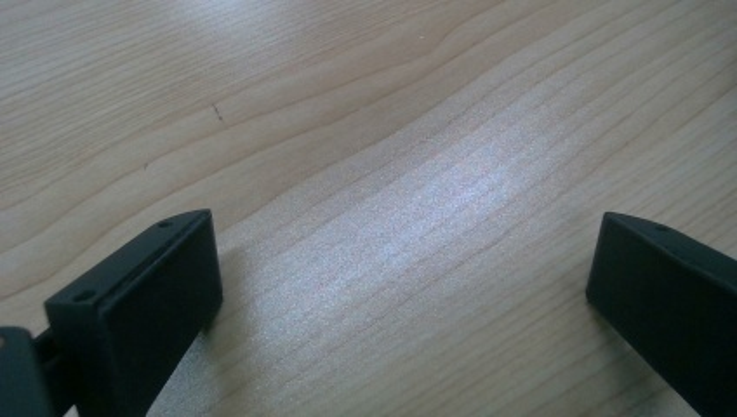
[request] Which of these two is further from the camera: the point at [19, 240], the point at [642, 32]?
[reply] the point at [642, 32]
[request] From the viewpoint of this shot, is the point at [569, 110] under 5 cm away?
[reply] no
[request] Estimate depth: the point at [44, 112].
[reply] 12 cm
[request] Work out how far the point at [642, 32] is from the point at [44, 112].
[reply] 21 cm
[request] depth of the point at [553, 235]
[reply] 11 cm
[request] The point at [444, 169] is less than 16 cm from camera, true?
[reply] yes
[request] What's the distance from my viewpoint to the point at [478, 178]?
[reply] 11 cm
